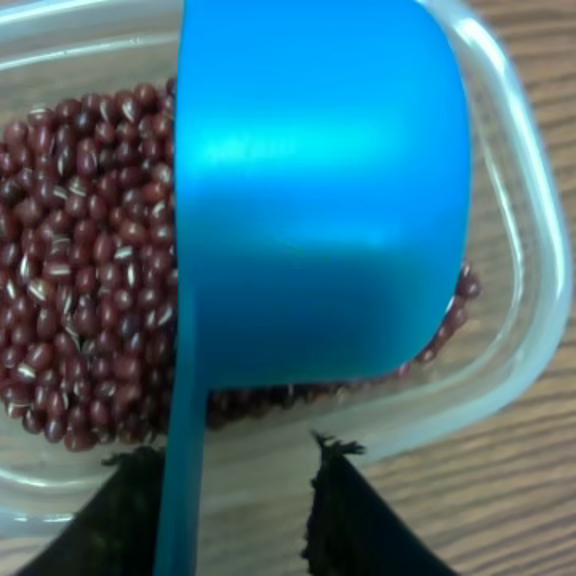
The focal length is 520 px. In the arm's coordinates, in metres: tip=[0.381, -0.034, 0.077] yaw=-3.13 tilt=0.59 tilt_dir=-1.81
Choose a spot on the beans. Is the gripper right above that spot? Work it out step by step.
Beans: at (63, 288)
Where the gripper would land: (211, 422)
Error right in the picture ~ -0.042 m
Error up in the picture ~ 0.037 m
Picture right, in the arm's axes = (cos(yaw), sin(yaw)) = (cos(-3.13), sin(-3.13)) = (-1.000, -0.012)
Picture up, in the arm's axes = (-sin(yaw), cos(yaw)) = (0.012, -1.000)
Move = error right * picture right + error up * picture up = -0.042 * (-1.000, -0.012) + 0.037 * (0.012, -1.000) = (0.042, -0.036) m
New position = tip + move = (0.381, -0.034) + (0.042, -0.036) = (0.423, -0.070) m
Length of the move = sqrt(0.042**2 + (-0.036)**2) = 0.055 m
Lined up (within 0.02 m)? 0.055 >= 0.02, so no
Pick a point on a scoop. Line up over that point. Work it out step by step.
Scoop: at (320, 208)
Where the gripper would land: (211, 422)
Error right in the picture ~ 0.007 m
Error up in the picture ~ 0.044 m
Picture right, in the arm's axes = (cos(yaw), sin(yaw)) = (cos(-3.13), sin(-3.13)) = (-1.000, -0.012)
Picture up, in the arm's axes = (-sin(yaw), cos(yaw)) = (0.012, -1.000)
Move = error right * picture right + error up * picture up = 0.007 * (-1.000, -0.012) + 0.044 * (0.012, -1.000) = (-0.006, -0.044) m
New position = tip + move = (0.381, -0.034) + (-0.006, -0.044) = (0.375, -0.078) m
Length of the move = sqrt((-0.006)**2 + (-0.044)**2) = 0.044 m
Lined up to begin with (within 0.02 m)? 0.044 >= 0.02, so no
